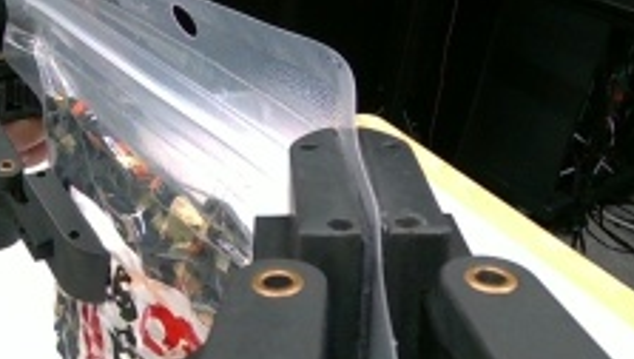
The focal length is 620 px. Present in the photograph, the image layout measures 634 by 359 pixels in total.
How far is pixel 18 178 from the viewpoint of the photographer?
0.615ft

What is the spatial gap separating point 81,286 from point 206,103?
0.071 m

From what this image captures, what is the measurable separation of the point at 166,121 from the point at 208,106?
0.60 inches

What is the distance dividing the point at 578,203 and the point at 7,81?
1.936 meters

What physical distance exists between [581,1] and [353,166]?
1.301m

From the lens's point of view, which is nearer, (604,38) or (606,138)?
(604,38)

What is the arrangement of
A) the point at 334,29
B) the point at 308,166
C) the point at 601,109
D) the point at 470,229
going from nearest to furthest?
the point at 308,166
the point at 470,229
the point at 334,29
the point at 601,109

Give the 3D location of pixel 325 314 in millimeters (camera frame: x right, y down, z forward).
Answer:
(1, 14, 65)

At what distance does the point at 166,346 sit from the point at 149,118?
62 mm

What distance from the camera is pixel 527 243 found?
1.916 ft

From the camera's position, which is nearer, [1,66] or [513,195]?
[1,66]

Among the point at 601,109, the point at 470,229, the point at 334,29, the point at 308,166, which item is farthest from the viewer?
the point at 601,109

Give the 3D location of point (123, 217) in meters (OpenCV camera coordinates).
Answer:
(-0.053, 0.010, 0.168)

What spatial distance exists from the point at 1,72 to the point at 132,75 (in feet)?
0.300

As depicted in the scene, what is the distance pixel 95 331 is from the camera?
19.0 centimetres

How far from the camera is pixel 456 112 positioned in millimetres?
1835

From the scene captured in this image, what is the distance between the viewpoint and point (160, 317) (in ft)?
0.556

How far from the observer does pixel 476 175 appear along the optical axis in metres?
1.937

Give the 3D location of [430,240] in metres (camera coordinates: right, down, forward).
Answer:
(0.014, 0.008, 0.080)

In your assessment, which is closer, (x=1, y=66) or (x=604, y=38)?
(x=1, y=66)

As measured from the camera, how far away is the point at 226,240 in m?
0.144

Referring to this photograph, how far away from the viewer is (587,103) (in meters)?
1.726

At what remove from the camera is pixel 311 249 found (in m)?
0.079
